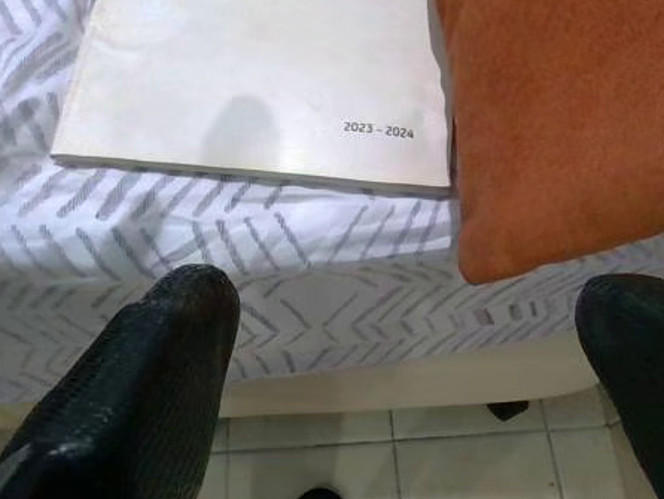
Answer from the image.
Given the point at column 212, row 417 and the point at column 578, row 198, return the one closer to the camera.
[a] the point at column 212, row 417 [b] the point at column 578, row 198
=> [a]
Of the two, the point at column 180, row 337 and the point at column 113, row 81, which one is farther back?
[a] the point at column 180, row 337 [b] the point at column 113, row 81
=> [b]
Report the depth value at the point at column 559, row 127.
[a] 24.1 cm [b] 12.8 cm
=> [a]
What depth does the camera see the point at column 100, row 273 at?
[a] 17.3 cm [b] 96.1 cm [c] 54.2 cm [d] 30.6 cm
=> [d]
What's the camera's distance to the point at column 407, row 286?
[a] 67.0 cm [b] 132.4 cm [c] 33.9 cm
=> [c]
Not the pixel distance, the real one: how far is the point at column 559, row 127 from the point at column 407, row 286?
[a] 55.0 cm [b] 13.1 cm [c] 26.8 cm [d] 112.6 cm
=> [b]
